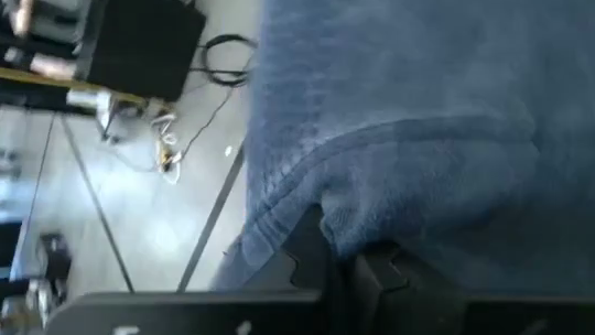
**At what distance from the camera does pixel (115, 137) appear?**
Approx. 296 cm.

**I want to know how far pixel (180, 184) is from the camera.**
Approx. 226 cm.

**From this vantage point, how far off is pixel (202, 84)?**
Approx. 215 cm.

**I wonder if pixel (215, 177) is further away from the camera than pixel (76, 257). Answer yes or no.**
No.

